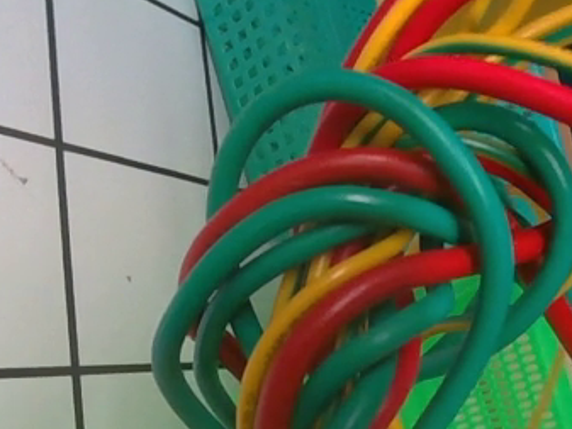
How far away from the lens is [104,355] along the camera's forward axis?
0.286 m

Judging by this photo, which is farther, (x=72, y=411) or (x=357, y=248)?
(x=72, y=411)

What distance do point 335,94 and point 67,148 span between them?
260 mm

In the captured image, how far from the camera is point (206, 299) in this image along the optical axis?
0.069 m

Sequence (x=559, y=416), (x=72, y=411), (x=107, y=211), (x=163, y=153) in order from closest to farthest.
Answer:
(x=72, y=411) → (x=107, y=211) → (x=163, y=153) → (x=559, y=416)

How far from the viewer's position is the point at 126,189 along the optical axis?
32.5 cm

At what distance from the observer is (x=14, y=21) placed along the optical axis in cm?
30.5

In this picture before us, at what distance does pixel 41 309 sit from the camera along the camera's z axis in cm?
27.0

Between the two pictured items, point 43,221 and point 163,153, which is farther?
point 163,153

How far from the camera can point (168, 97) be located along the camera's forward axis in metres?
0.368

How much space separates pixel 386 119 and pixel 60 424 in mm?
236

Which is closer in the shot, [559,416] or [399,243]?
[399,243]

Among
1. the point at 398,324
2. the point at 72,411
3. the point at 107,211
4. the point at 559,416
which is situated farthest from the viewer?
the point at 559,416

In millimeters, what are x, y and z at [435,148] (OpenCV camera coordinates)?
(14, -6, 62)

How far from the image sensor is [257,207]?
6.9 cm

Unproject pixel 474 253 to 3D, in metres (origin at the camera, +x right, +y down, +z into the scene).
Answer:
(0.018, 0.004, 0.063)

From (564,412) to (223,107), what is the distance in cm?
31.2

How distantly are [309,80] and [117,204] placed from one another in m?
0.263

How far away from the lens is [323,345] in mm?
60

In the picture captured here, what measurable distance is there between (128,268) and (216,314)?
0.251m

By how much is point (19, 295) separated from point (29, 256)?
0.017 meters

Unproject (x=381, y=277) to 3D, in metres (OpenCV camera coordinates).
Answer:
(0.009, 0.006, 0.060)

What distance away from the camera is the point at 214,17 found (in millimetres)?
392
